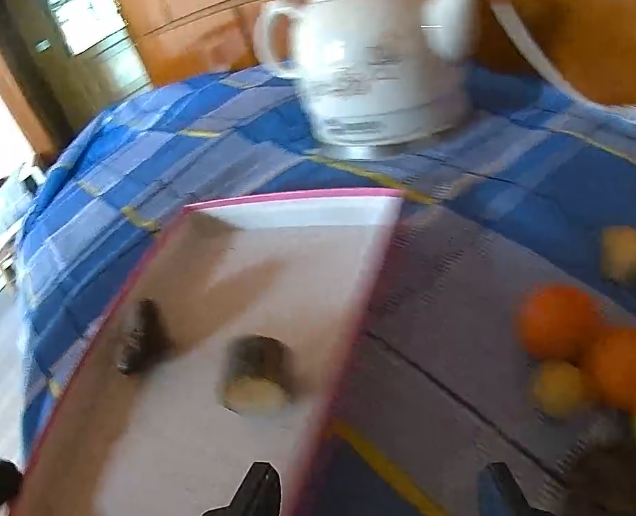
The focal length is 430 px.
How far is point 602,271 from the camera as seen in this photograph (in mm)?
213

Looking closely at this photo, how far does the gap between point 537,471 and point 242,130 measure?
1.517 ft

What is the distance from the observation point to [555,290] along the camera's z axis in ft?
0.59

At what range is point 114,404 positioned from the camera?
0.831 ft

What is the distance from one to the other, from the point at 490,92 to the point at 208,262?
34.2 cm

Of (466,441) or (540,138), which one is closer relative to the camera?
(466,441)

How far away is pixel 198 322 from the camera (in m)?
0.28

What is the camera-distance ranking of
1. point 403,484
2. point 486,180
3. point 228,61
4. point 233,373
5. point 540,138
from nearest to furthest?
point 403,484
point 233,373
point 486,180
point 540,138
point 228,61

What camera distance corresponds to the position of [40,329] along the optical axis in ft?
1.20

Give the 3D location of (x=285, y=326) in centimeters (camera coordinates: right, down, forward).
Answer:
(-1.9, 4.0, 25.2)

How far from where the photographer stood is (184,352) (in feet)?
0.87

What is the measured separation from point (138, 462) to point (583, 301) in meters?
0.25

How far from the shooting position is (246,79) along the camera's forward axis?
749 millimetres

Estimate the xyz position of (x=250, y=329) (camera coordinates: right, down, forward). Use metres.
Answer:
(-0.042, 0.043, 0.260)

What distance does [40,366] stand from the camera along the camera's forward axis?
310 mm

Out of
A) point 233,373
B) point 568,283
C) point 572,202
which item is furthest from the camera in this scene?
point 572,202

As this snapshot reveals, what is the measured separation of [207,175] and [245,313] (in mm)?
229

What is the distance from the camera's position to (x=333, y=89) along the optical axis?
0.34 metres

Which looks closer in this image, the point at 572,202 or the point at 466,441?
the point at 466,441

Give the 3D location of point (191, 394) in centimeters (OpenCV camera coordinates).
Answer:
(-7.6, 7.7, 23.7)

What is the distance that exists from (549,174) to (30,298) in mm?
559

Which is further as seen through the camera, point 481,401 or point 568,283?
point 568,283

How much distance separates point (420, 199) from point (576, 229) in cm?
11.2
